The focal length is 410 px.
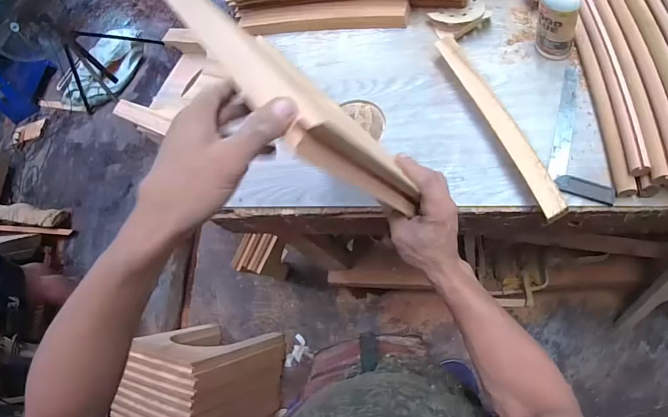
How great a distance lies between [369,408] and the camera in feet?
1.197

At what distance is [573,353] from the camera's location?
1155 millimetres

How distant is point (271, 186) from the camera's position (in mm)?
704

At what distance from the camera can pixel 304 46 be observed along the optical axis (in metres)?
0.815

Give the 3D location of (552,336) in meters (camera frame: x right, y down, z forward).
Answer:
(0.750, 0.443, 1.203)

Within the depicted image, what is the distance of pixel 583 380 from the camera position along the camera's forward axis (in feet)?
3.645

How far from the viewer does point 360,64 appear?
0.749 metres

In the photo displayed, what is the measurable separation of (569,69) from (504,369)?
54.5 cm

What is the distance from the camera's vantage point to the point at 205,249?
1.746 m

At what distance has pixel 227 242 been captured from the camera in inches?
68.59

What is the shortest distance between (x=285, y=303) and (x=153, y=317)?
2.658ft

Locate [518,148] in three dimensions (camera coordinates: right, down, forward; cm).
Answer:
(26.8, -9.0, 54.5)

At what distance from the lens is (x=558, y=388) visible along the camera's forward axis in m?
0.350

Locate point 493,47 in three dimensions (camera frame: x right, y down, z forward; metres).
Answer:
(0.298, -0.307, 0.679)

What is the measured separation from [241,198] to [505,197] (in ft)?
1.478

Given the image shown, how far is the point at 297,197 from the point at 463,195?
0.275 m

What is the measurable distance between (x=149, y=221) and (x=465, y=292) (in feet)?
1.130
